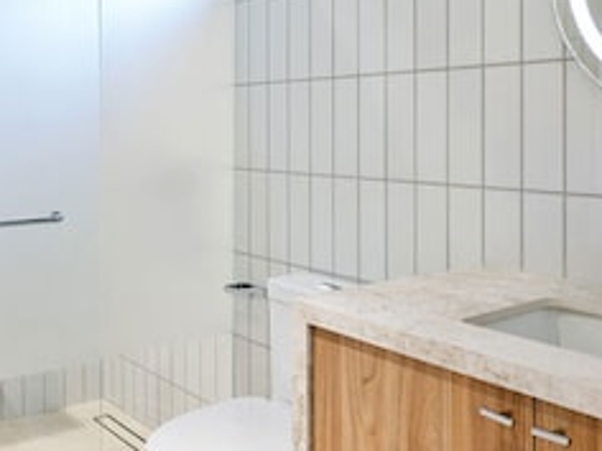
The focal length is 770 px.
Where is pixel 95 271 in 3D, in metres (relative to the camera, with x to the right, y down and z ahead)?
(-0.61, 0.13, 2.22)

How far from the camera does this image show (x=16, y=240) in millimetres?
2034

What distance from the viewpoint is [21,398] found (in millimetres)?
2536

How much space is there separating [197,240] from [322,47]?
75cm

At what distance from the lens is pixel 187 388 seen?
268cm

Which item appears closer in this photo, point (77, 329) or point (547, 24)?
point (547, 24)

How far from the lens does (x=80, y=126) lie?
2.13 metres

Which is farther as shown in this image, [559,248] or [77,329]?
[77,329]

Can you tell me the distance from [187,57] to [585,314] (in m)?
1.38

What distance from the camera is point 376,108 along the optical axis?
6.98ft

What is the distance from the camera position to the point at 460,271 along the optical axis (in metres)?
1.89

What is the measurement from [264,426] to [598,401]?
40.6 inches

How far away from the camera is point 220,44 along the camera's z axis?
2.51 meters

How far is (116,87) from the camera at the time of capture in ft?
7.26

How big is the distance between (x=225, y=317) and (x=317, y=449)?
108 centimetres

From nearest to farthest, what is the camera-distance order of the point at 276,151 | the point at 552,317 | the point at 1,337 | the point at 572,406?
the point at 572,406 < the point at 552,317 < the point at 1,337 < the point at 276,151

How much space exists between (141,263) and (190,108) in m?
0.52

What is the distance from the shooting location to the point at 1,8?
74.7 inches

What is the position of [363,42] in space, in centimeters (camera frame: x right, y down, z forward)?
(16, -51, 214)

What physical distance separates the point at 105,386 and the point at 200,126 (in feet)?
2.95

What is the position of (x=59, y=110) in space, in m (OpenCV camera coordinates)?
(-0.68, -0.32, 2.07)

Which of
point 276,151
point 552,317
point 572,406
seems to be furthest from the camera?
point 276,151

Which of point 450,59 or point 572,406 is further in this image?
point 450,59
